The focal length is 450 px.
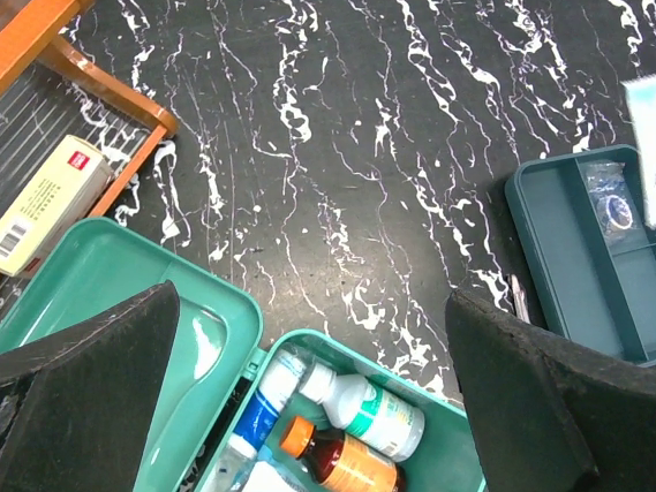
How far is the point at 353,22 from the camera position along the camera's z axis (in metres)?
0.48

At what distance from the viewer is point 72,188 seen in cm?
33.4

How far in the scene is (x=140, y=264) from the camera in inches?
12.48

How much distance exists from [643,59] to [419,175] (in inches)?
13.10

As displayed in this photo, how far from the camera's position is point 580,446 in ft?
0.24

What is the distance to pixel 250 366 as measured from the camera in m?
0.27

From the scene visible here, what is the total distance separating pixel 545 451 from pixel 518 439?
0.039 ft

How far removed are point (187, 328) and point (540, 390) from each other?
0.26 metres

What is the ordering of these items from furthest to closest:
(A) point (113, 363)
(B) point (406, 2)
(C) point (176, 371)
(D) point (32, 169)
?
(B) point (406, 2) > (D) point (32, 169) > (C) point (176, 371) > (A) point (113, 363)

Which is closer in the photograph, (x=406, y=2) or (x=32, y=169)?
(x=32, y=169)

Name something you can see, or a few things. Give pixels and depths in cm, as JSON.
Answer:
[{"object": "orange rack", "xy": [127, 95], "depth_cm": 37.5}]

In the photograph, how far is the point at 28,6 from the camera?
0.26 m

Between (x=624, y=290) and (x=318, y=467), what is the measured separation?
1.086ft

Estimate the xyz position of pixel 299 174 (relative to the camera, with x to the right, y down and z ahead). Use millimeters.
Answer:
(-28, -68, 432)

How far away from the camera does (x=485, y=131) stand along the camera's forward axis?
479mm

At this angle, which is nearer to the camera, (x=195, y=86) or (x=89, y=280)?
(x=89, y=280)

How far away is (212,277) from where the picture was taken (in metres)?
0.29

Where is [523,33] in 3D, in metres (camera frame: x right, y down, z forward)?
(0.224, -0.243, 0.515)
